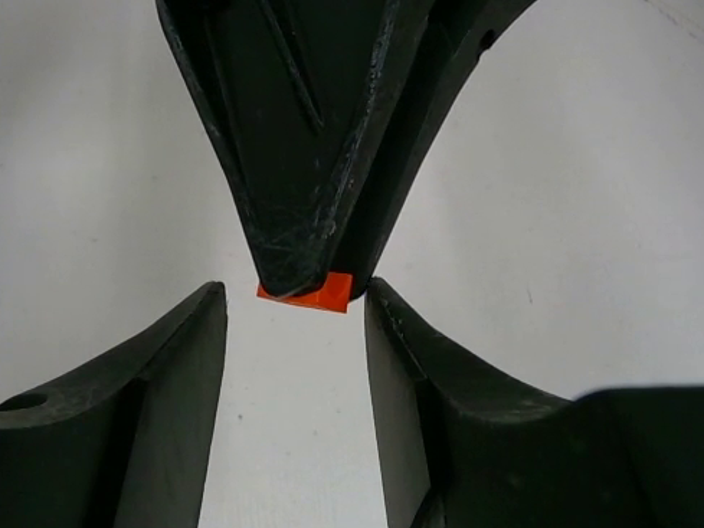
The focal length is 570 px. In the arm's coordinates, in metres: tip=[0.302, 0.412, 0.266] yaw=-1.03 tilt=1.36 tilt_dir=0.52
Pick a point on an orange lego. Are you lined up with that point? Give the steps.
Orange lego: at (337, 292)
Spot straight below the gripper: (295, 293)
Gap right in the picture ≈ 0.009 m
Gap up in the picture ≈ -0.007 m
Picture right, in the arm's axes = (cos(yaw), sin(yaw)) = (cos(-1.03), sin(-1.03)) = (0.515, -0.857)
Picture up, in the arm's axes = (-sin(yaw), cos(yaw)) = (0.857, 0.515)
Move = gap right · picture right + gap up · picture up = 0.009 · (0.515, -0.857) + (-0.007) · (0.857, 0.515) = (-0.001, -0.011) m
New position = tip + move = (0.302, 0.412) + (-0.001, -0.011) = (0.301, 0.401) m
Distance to move = √((-0.001)² + (-0.011)²) = 0.011 m
Lined up (within 0.02 m)? 0.011 < 0.02, so yes
